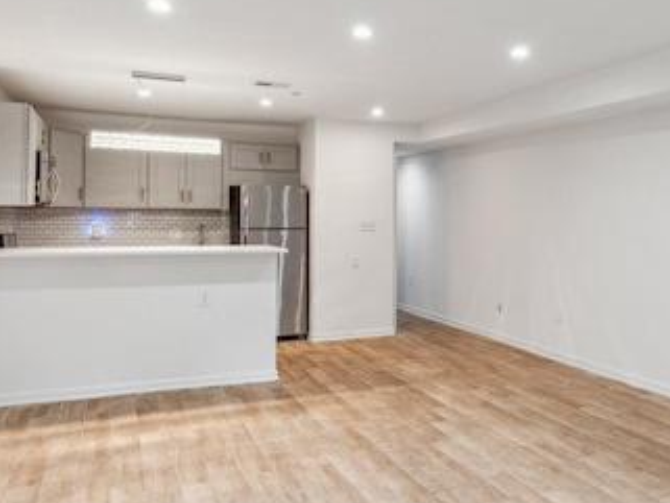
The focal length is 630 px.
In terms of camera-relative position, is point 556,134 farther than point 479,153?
No

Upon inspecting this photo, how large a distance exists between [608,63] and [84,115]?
5.66 metres

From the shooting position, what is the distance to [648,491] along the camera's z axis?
3064 mm

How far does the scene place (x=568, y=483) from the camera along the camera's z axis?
322 centimetres

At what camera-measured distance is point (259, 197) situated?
23.7 feet

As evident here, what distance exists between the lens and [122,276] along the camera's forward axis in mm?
5198

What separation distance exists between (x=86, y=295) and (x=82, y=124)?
121 inches

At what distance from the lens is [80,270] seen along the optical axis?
5109 mm

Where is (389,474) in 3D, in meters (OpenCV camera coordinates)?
(0.31, 1.20, 3.45)

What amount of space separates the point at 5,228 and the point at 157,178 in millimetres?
1557

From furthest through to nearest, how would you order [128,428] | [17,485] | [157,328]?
1. [157,328]
2. [128,428]
3. [17,485]

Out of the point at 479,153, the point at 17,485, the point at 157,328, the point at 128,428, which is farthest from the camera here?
the point at 479,153

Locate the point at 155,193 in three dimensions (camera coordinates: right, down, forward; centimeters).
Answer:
(-200, -69, 753)

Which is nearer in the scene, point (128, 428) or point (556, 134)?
point (128, 428)

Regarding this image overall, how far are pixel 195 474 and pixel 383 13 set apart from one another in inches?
109

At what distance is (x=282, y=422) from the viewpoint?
441 centimetres

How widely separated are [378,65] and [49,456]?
3321mm

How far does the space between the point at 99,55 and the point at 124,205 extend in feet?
9.78

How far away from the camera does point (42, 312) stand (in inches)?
199

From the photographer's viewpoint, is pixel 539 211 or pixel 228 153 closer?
pixel 539 211

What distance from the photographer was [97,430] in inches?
172

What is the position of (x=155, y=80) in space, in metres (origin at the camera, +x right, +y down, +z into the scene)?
(-1.48, -1.46, 5.48)

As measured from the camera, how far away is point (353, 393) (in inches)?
199
